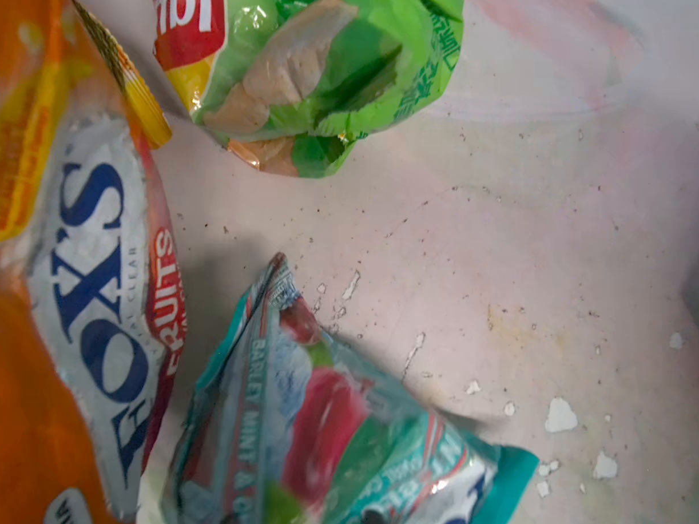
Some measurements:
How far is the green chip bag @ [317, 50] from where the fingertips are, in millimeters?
approx. 116 mm
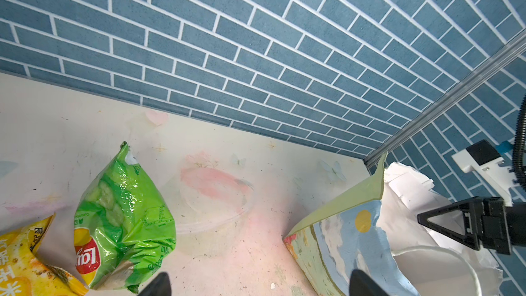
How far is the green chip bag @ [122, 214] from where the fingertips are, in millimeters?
approx. 242 mm
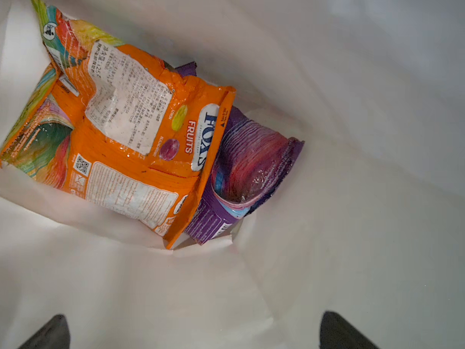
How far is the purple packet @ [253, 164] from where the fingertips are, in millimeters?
approx. 128 mm
